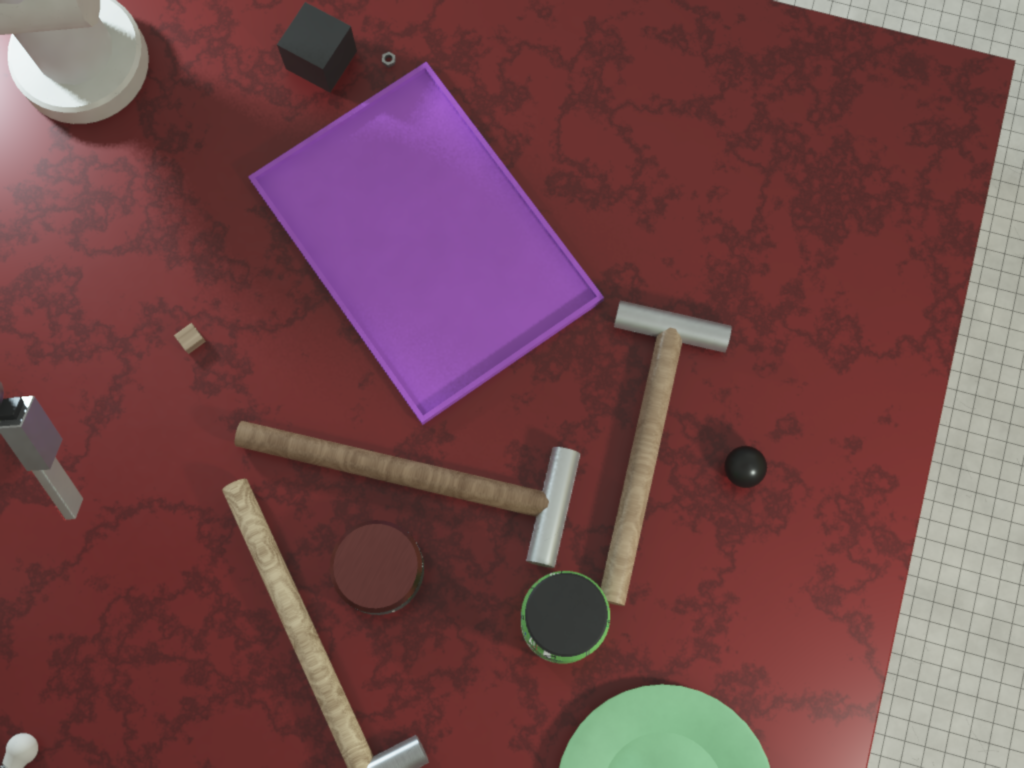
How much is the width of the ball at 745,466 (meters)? approximately 0.04 m
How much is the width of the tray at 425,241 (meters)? approximately 0.22 m
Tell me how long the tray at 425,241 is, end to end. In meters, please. approximately 0.31 m
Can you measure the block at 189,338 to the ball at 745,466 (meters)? approximately 0.55 m
